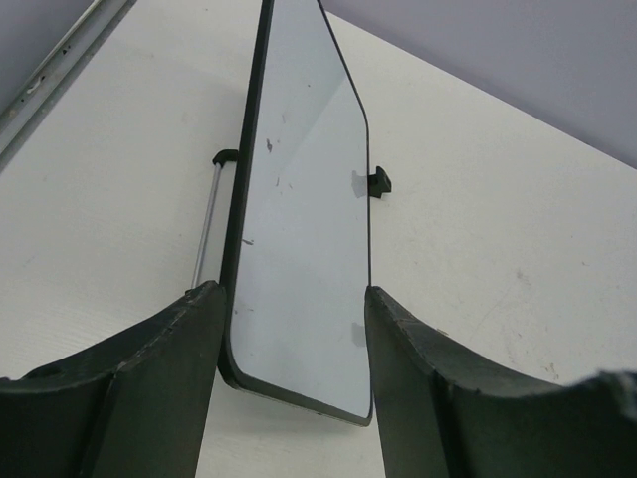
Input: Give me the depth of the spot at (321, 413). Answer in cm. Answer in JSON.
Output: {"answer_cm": 23}
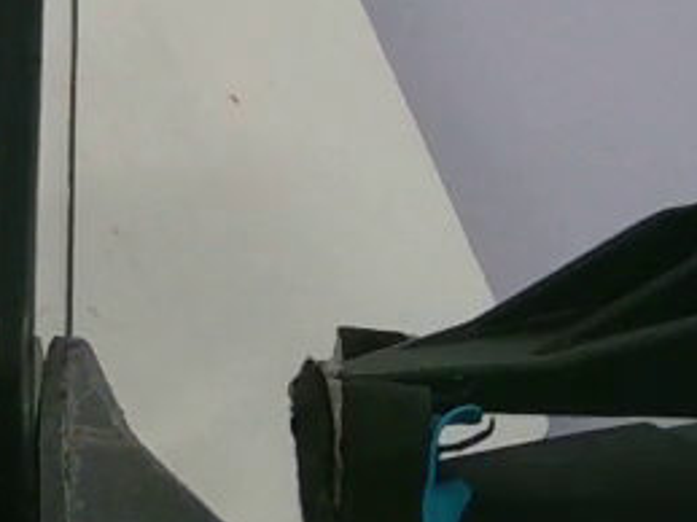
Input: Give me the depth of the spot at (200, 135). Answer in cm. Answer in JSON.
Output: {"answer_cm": 47}
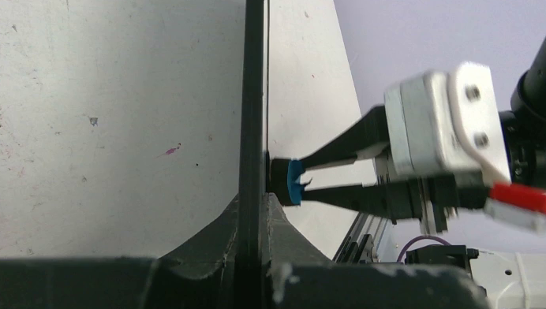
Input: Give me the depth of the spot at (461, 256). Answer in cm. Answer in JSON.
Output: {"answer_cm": 41}
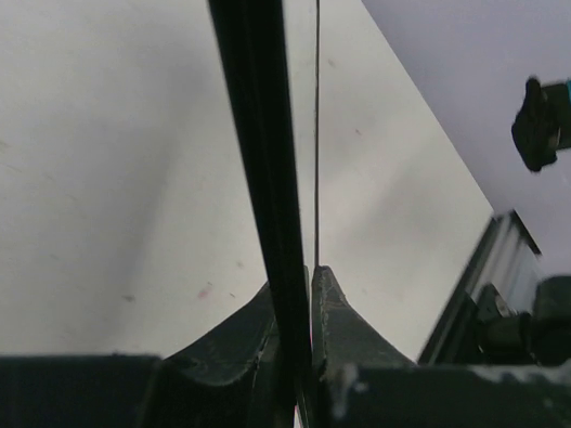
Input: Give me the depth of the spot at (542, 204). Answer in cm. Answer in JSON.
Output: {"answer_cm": 72}
